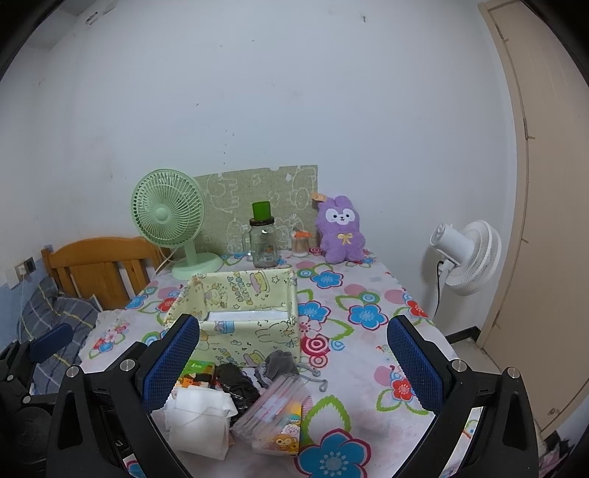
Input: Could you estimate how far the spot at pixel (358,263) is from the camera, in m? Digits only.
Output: 0.646
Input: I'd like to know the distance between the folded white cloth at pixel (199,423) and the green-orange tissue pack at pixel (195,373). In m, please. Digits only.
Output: 0.092
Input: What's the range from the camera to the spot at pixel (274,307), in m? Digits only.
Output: 0.439
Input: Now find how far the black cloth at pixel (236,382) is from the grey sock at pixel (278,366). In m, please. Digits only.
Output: 0.062
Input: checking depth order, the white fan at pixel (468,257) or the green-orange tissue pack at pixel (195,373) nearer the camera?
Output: green-orange tissue pack
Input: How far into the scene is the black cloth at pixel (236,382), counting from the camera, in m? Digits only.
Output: 0.256
